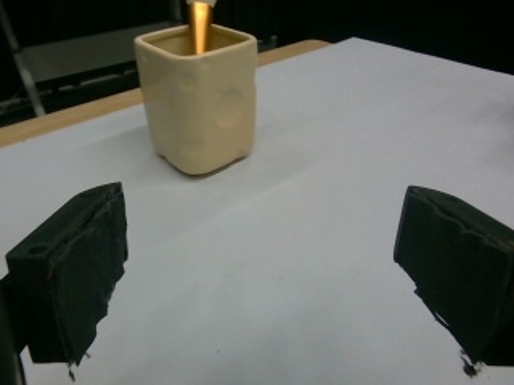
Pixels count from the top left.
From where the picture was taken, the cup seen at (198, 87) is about 26.3 centimeters away.
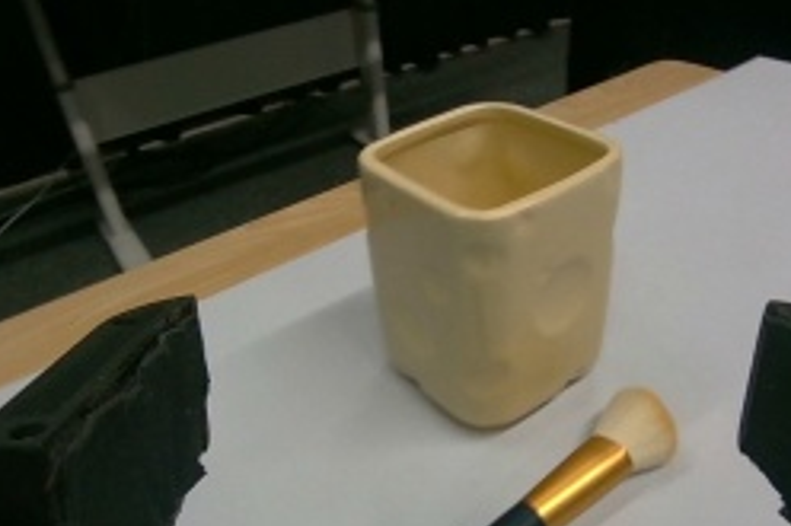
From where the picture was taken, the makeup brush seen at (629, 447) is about 26.8 centimeters away.
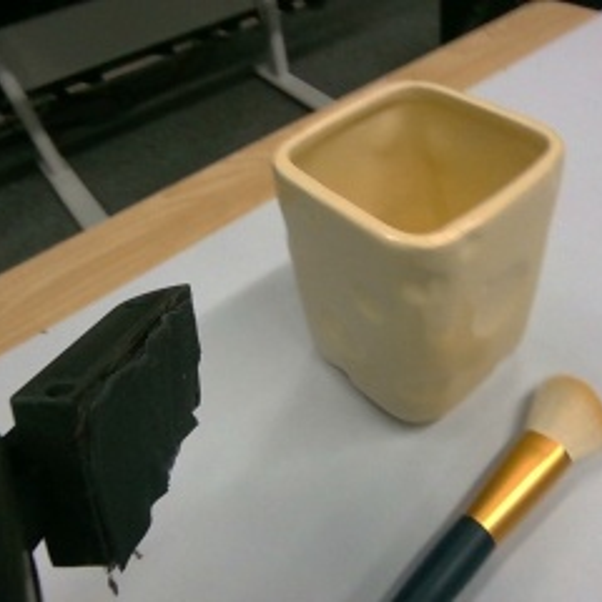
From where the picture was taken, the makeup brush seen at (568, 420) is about 21.4 centimeters away.
